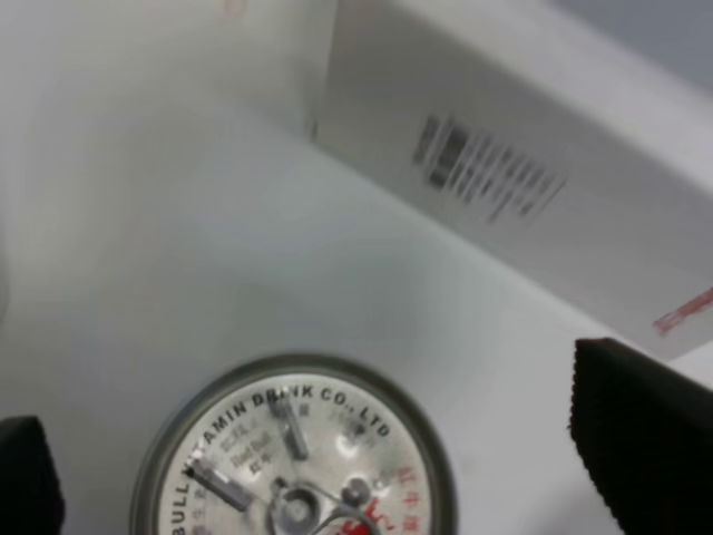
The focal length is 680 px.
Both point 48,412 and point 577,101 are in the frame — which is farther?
point 48,412

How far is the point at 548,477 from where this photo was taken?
0.207 m

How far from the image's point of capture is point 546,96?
0.520 ft

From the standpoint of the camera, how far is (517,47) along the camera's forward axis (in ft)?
0.520

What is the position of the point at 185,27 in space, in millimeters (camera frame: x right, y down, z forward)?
(-61, -85, 243)

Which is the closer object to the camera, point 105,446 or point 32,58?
point 105,446

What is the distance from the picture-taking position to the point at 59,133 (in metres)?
0.220

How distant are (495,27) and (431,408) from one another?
0.363 ft

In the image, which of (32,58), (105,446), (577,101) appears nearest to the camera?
(577,101)

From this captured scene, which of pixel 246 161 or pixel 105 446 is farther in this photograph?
pixel 246 161

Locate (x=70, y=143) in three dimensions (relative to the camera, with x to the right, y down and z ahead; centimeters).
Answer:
(-9.2, -4.0, 21.9)

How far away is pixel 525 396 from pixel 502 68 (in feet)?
0.347

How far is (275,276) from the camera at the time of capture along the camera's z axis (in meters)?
0.215

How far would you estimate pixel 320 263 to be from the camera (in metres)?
0.219

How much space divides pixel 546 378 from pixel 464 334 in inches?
1.17

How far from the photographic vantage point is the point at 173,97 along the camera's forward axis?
232 millimetres

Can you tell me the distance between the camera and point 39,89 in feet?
0.734

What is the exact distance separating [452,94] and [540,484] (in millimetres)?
118

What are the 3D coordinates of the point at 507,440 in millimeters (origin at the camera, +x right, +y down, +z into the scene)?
(46, 53, 209)

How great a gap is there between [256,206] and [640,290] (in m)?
0.120

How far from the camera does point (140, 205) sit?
216mm

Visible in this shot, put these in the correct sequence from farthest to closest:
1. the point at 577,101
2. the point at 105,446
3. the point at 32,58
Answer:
1. the point at 32,58
2. the point at 105,446
3. the point at 577,101

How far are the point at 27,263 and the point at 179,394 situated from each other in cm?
6.0
